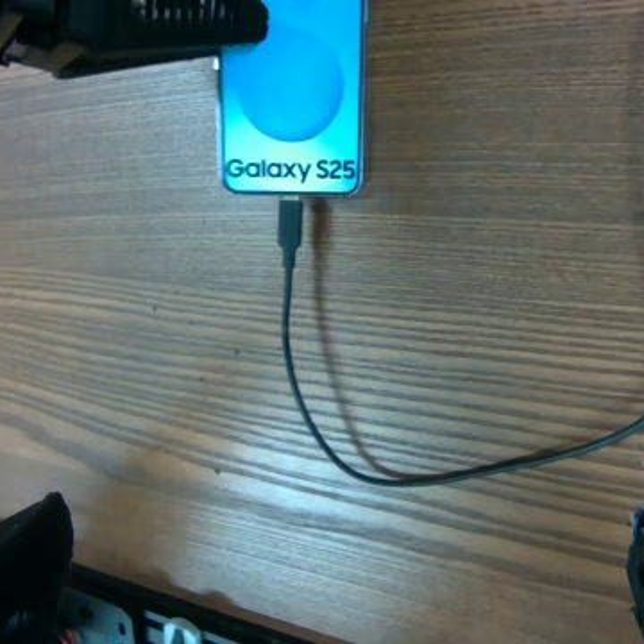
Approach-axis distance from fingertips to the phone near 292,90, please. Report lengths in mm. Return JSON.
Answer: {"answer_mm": 217}
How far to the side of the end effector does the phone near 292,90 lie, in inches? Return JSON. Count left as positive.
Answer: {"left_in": 1.1}
